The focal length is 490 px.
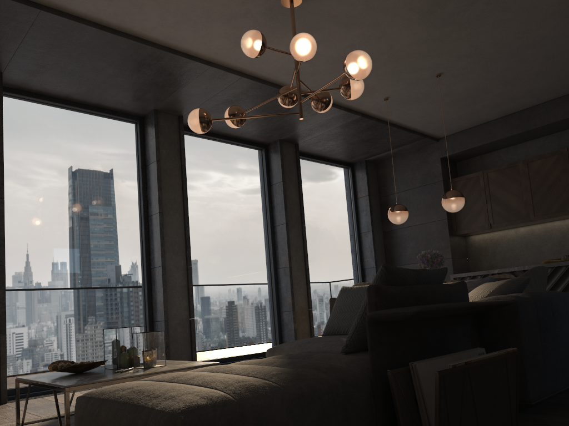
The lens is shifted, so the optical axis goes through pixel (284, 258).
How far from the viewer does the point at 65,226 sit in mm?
5051

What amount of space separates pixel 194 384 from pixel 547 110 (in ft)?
21.0

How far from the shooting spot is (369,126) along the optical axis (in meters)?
6.66

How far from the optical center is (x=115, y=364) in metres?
3.10

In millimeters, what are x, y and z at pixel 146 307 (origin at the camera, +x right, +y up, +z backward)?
(-1551, -553, -5513)

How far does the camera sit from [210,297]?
20.1ft

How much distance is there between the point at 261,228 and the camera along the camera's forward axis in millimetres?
6832

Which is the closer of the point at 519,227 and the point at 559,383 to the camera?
the point at 559,383

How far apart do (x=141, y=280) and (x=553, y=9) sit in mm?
4824

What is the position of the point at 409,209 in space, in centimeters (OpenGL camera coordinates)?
(201, 78, -789)

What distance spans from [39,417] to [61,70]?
10.4 feet

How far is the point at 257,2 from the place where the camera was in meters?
3.90

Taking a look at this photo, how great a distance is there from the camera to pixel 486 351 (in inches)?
98.3

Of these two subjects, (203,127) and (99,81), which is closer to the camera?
(203,127)

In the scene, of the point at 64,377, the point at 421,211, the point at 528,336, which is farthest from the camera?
the point at 421,211

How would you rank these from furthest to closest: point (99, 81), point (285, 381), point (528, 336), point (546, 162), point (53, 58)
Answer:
point (546, 162)
point (99, 81)
point (53, 58)
point (528, 336)
point (285, 381)

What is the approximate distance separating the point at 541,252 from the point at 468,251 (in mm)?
1073

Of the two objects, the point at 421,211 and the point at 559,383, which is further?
the point at 421,211

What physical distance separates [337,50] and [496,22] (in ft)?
4.75

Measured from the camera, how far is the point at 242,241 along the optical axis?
658cm

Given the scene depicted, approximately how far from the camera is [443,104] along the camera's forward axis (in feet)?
20.4

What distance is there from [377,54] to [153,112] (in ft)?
8.35

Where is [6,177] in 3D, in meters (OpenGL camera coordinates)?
(-2.68, 0.78, -4.74)
